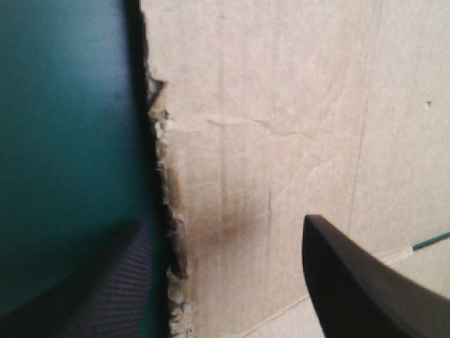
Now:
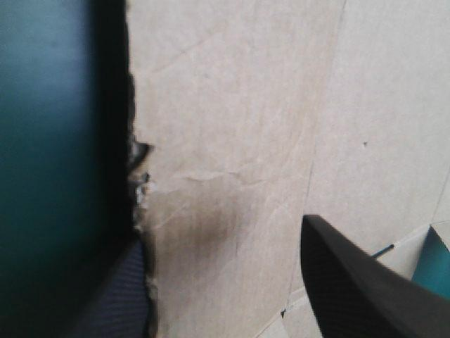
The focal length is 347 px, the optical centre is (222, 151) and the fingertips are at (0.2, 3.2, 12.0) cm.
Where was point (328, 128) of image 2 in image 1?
[380, 83]
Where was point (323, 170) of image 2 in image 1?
[378, 131]
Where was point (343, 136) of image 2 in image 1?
[400, 93]
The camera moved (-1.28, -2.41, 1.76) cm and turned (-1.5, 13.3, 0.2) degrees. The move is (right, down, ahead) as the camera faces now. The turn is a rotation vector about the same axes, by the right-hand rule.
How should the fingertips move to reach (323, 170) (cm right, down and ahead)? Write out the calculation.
In image 1: (378, 131)
Lens distortion: small
Corrected for the turn = (378, 131) rotated by (1.5, -13.3, -0.2) degrees = (289, 123)
Disparity in y = 123 - 170 = -47 px
Pixels from centre = 123 - 151 = -28 px
Depth = (focal length * move down - pixels from centre * move ahead) / disparity = (347 * (-2.41) - (-28) * 1.76) / (-47) = (-836.27 - (-49.28)) / (-47) = -786.99 / (-47) = 16.7 cm
Right of the camera = (x - centre x) * depth / focal length = (323 - 222) * 16.7 / 347 = 4.9 cm
Down from the camera = (y - centre y) * depth / focal length = (170 - 151) * 16.7 / 347 = 0.9 cm
Offset = (right, down, depth) - fingertips = (4.9, 0.9, 16.7) - (0.2, 3.2, 12.0) = (4.7, -2.3, 4.7) cm
Between the fingers? no
